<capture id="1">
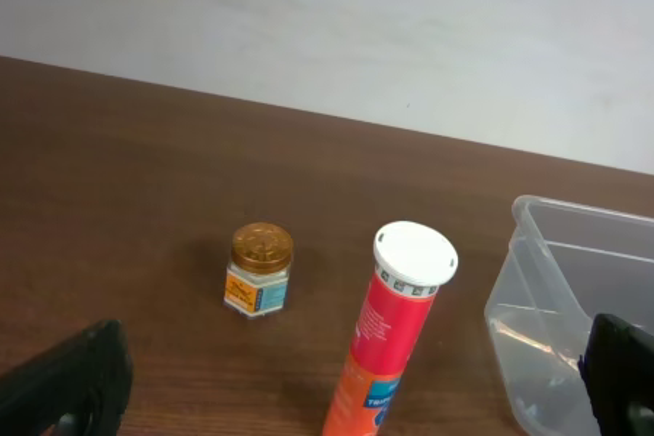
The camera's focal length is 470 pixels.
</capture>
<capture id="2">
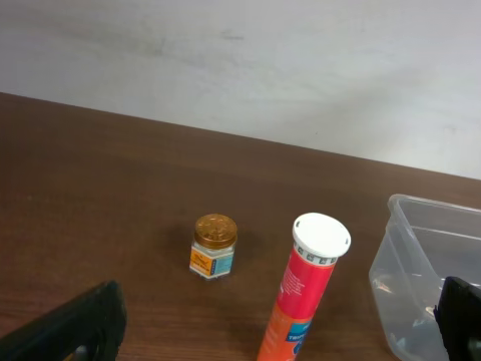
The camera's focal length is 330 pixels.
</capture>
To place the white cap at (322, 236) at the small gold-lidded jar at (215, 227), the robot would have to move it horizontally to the left in the image.
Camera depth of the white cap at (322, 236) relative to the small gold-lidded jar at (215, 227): closer.
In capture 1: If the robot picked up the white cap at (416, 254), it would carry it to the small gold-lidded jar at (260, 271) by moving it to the left in the frame.
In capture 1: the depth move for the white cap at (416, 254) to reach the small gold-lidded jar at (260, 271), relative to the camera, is farther
